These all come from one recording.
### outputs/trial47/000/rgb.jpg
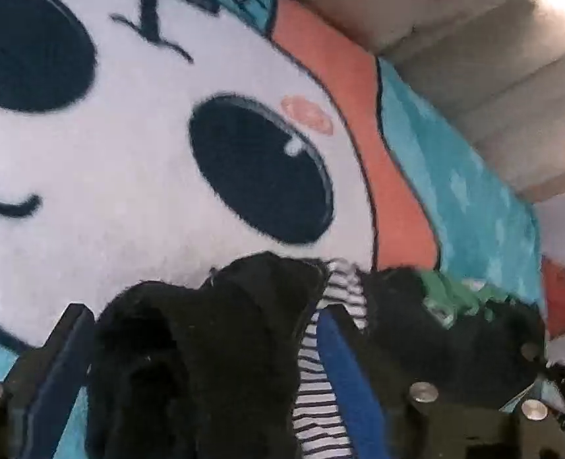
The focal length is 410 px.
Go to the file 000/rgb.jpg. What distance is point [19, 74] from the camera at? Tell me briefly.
152 mm from the camera.
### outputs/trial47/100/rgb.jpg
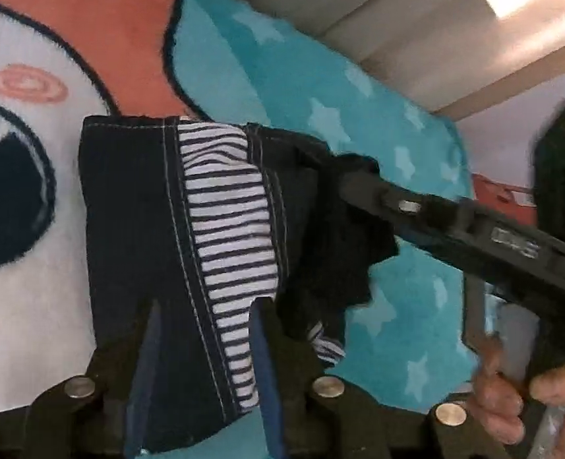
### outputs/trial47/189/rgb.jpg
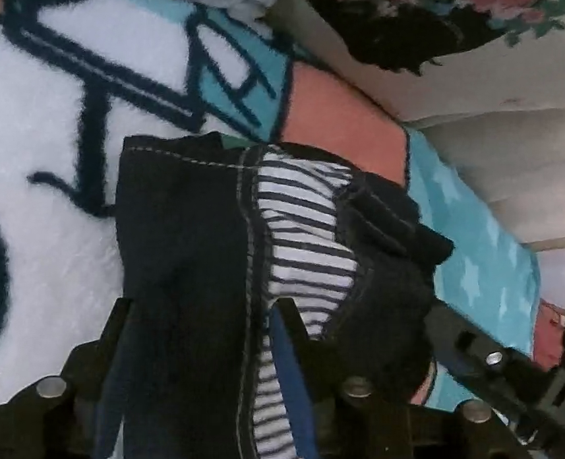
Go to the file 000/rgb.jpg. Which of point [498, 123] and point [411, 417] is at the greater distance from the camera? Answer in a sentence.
Point [498, 123] is further away.
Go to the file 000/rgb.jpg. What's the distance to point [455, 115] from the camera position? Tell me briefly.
Estimated at 539 mm.
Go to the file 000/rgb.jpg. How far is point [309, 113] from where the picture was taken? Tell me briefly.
Estimated at 289 mm.
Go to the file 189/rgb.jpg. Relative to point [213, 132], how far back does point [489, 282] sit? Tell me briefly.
Something like 284 mm.
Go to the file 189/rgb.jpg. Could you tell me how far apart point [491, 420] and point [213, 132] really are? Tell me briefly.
About 154 mm apart.
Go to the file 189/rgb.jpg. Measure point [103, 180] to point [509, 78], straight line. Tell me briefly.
Roughly 209 mm in a straight line.
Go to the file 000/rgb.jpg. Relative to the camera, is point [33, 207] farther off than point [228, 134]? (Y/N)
N
